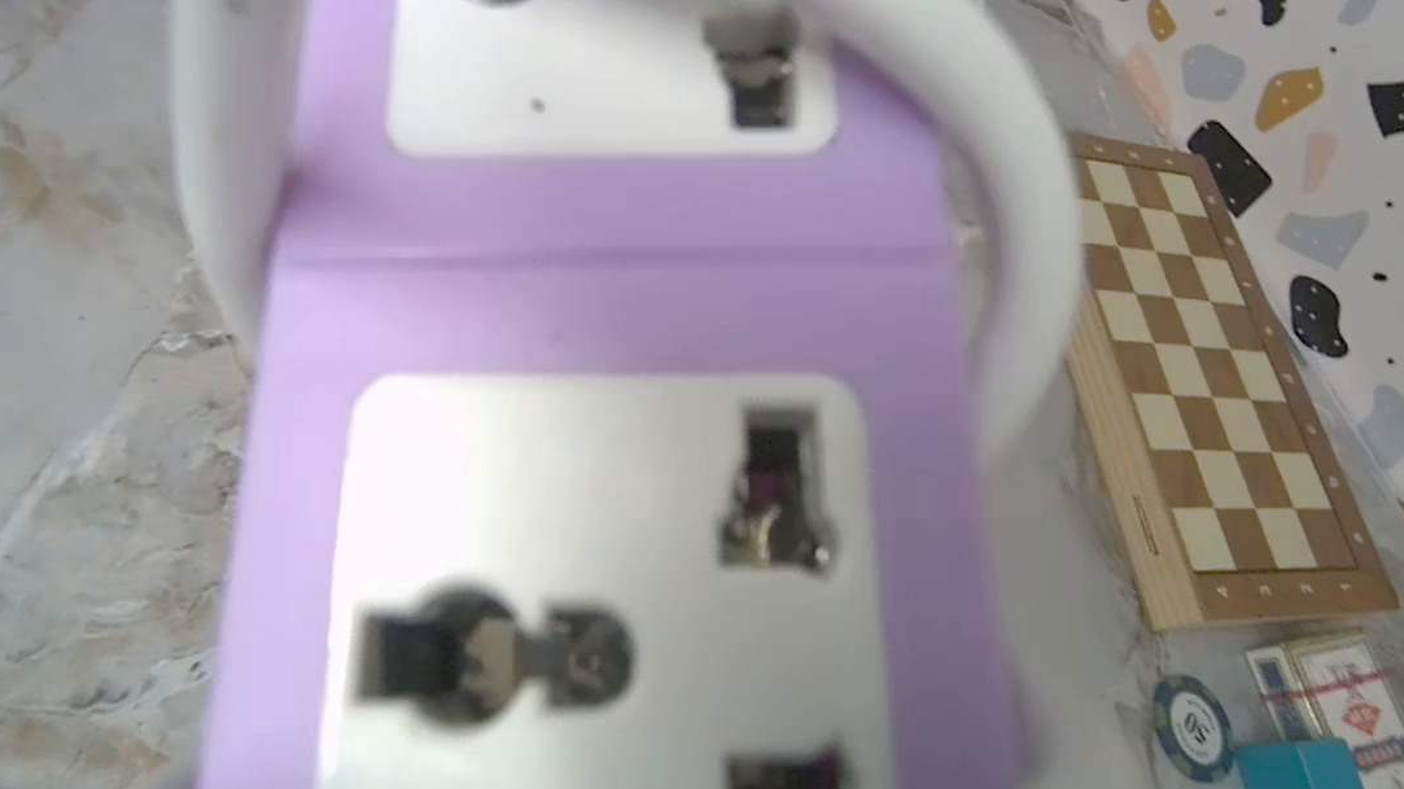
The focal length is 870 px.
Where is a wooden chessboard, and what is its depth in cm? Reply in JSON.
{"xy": [1243, 527], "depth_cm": 39.1}
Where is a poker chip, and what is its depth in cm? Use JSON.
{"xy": [1192, 727], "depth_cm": 37.4}
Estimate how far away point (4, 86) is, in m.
0.33
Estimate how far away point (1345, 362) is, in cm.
51.4
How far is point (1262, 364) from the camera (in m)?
0.44
